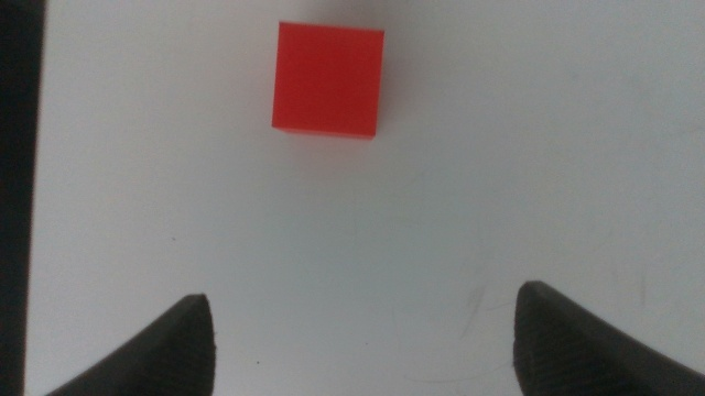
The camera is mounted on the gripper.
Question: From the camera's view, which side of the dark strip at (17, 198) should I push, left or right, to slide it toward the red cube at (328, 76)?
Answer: Left

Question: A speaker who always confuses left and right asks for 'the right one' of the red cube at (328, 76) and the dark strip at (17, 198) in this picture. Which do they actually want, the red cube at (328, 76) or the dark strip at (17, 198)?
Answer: The dark strip

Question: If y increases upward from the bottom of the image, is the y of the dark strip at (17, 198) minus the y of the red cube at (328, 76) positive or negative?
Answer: Negative

